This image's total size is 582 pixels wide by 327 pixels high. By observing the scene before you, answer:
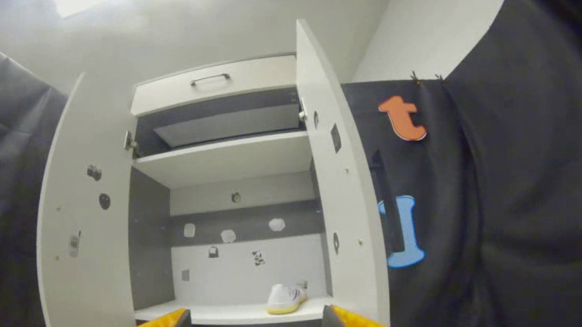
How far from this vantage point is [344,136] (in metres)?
0.327

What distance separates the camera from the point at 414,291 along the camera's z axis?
0.854 metres

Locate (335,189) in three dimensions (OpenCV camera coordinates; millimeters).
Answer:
(74, 47, 413)

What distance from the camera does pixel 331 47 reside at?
2.331 m

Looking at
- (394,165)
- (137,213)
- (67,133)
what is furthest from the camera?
(394,165)

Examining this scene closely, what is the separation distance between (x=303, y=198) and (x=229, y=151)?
12.95 inches

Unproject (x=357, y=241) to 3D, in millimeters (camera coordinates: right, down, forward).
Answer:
(90, 112, 306)

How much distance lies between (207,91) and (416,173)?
921 millimetres

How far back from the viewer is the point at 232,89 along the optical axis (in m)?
0.712

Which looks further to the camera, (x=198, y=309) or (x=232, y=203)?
(x=232, y=203)

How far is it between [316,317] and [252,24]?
2228 mm

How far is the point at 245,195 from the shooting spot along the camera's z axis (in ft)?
2.838

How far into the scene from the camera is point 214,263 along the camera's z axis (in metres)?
0.748

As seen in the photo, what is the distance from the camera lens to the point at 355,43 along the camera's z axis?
228.9cm

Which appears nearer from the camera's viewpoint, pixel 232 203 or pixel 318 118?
pixel 318 118

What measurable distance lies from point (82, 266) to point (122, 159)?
351 mm

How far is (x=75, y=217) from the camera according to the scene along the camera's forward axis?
1.123ft

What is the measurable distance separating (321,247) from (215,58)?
2107 mm

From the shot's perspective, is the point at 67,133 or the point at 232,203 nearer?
the point at 67,133

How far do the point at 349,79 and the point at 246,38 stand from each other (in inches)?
54.50

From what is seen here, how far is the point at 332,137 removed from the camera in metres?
0.396

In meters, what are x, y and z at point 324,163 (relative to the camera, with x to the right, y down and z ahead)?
(0.065, -0.001, 0.486)

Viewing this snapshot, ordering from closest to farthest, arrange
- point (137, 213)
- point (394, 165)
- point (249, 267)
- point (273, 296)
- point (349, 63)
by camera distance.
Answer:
point (273, 296) → point (137, 213) → point (249, 267) → point (394, 165) → point (349, 63)
